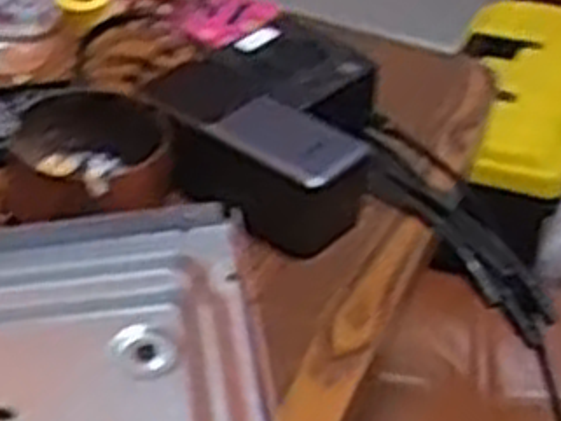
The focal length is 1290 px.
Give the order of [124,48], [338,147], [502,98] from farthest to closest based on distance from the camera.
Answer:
1. [502,98]
2. [124,48]
3. [338,147]

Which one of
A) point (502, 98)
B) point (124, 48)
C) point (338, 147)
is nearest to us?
point (338, 147)

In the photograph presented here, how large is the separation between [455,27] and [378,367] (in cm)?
55.0

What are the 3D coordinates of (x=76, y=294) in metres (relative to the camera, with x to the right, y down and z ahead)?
(-0.087, 0.036, 0.544)

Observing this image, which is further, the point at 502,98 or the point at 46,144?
the point at 502,98

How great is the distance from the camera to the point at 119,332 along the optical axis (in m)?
0.518

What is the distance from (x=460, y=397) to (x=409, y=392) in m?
0.039

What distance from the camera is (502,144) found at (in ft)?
3.598

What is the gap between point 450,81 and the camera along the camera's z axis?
0.826m

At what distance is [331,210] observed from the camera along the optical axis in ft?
2.402

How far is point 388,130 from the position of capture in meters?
0.754

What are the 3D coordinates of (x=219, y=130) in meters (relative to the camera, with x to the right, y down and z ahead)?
(-0.033, -0.043, 0.691)

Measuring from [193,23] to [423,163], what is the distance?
225 millimetres

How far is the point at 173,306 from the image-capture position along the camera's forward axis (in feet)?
1.749

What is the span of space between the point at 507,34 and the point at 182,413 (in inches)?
31.07

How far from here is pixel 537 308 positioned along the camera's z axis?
2.279ft

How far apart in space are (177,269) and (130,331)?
0.041 m

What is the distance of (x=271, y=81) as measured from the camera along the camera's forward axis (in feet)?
2.468

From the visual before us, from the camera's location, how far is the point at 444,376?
107.3cm

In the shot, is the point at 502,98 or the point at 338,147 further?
the point at 502,98

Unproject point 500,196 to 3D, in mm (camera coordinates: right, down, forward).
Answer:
(177, -11, 1058)

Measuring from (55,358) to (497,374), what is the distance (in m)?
0.605

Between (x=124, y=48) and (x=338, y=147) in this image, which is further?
(x=124, y=48)
